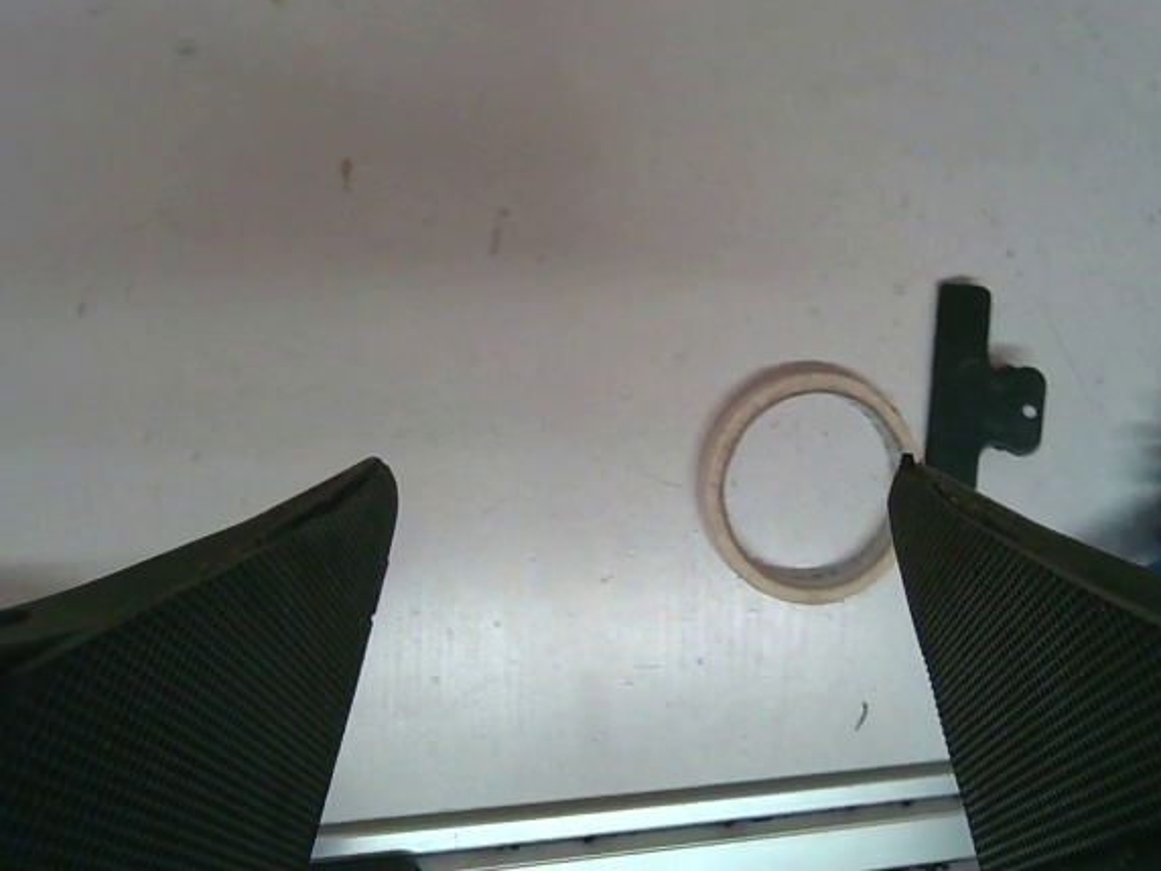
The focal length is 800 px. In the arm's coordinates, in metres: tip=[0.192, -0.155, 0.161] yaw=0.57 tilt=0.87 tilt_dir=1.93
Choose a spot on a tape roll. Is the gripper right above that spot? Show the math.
Tape roll: pixel (800, 585)
Spot straight below the gripper: (545, 418)
Gap right in the picture ~ 0.101 m
Gap up in the picture ~ -0.070 m
Picture right, in the arm's axes = (cos(yaw), sin(yaw)) = (cos(0.57), sin(0.57)) = (0.842, 0.540)
Picture up, in the arm's axes = (-sin(yaw), cos(yaw)) = (-0.540, 0.842)
Move = gap right * picture right + gap up * picture up = 0.101 * (0.842, 0.540) + (-0.070) * (-0.540, 0.842) = (0.123, -0.004) m
New position = tip + move = (0.192, -0.155) + (0.123, -0.004) = (0.315, -0.159) m
Distance to move = sqrt(0.123**2 + (-0.004)**2) = 0.123 m
Lined up (within 0.02 m)? 0.123 >= 0.02, so no
